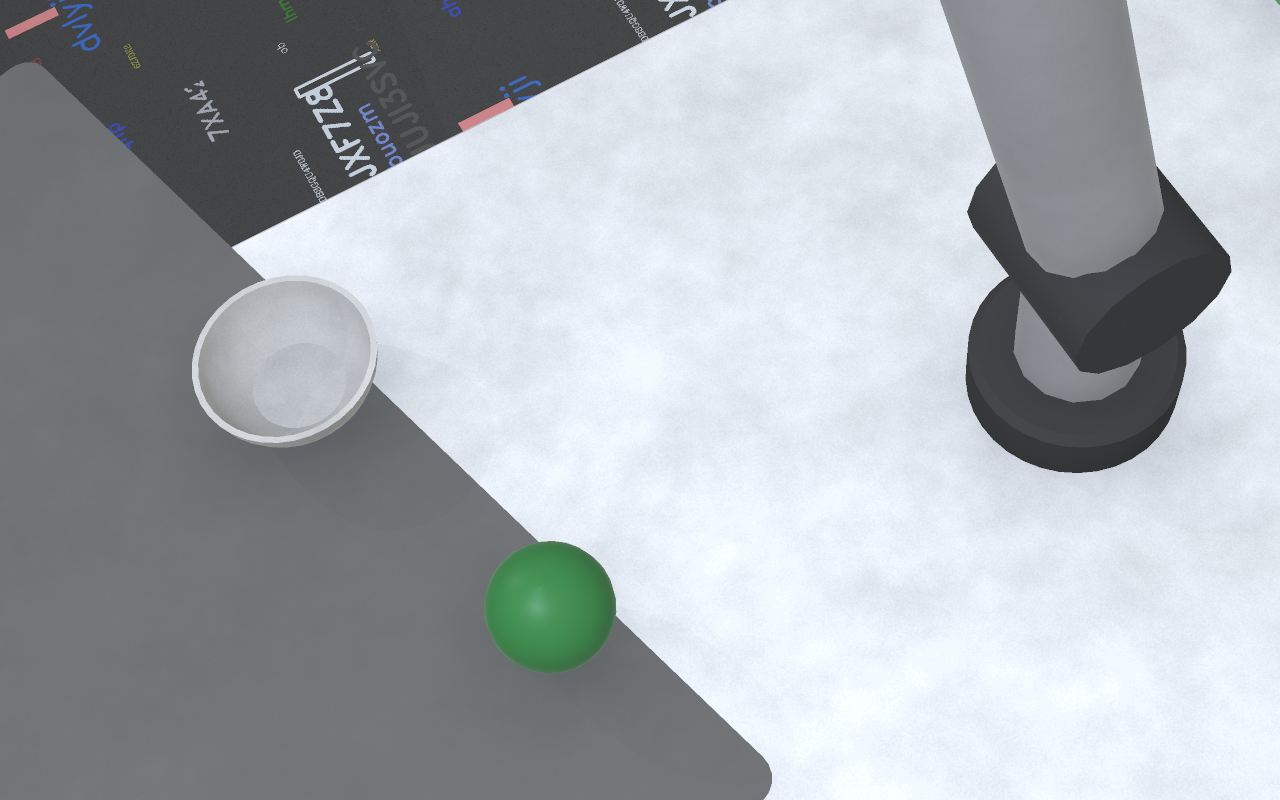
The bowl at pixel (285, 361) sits 97.7 cm from the camera.
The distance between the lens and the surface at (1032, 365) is 88.5 cm.
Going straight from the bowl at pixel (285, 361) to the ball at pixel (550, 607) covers 20.9 cm.
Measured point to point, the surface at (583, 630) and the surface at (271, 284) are 23.7 cm apart.
